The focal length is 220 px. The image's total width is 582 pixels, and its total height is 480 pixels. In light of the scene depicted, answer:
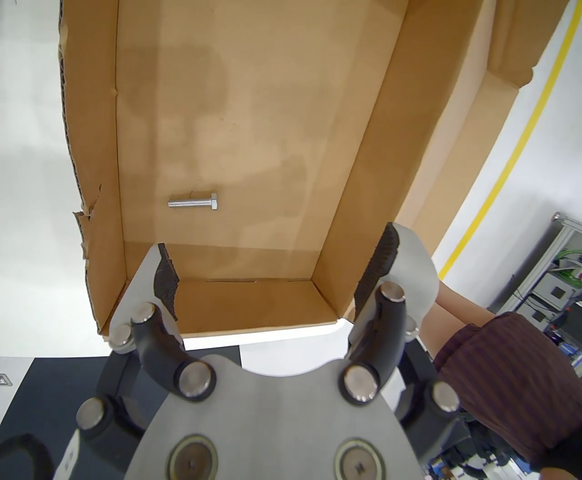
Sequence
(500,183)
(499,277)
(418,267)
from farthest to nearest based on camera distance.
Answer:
(499,277) > (500,183) > (418,267)

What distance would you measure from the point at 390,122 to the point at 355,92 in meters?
0.04

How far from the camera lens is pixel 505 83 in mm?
253

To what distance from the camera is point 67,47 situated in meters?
0.08

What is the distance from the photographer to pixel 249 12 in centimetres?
14.0

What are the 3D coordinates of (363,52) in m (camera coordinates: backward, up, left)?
(-0.171, 0.145, -0.068)

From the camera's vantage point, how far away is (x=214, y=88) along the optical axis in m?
0.16

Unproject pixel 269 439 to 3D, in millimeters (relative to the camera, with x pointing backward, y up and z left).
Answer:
(-47, -47, 2)

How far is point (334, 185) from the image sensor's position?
221mm

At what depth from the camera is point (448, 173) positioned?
12.08 inches

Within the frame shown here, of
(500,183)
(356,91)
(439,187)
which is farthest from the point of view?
(500,183)

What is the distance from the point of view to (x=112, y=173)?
6.03 inches

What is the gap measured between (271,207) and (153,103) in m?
0.12

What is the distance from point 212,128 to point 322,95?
9.4 cm

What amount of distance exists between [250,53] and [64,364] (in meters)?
0.38

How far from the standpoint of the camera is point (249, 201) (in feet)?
0.67

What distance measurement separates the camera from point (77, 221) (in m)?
0.12

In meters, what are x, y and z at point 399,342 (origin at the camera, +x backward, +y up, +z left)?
(-0.069, -0.037, -0.039)

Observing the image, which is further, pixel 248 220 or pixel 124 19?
pixel 248 220

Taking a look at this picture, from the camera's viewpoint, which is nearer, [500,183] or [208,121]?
[208,121]

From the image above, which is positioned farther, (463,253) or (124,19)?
(463,253)

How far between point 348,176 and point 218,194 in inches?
5.04

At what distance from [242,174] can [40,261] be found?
191mm
